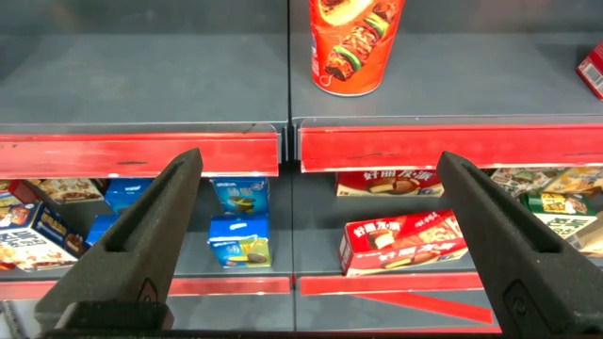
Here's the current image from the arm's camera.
[request] Which of pixel (358,314) and pixel (45,132) is at the greater distance from the camera?
[reply] Pixel (358,314).
[request] Tell me if pixel (140,106) is beyond 0.12 metres from the camera.
[reply] Yes.
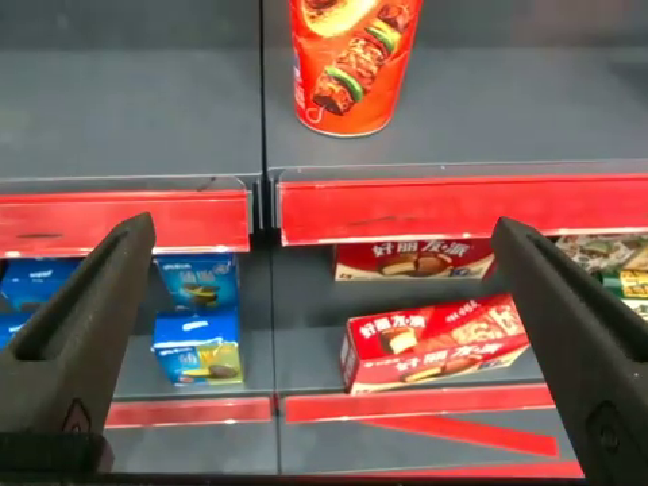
[request] Which of pixel (70,224) and pixel (276,338) is at the greater distance from the camera?
[reply] Pixel (276,338).
[request] Tell me if pixel (535,45) is beyond 0.8 metres from the camera.
[reply] No.
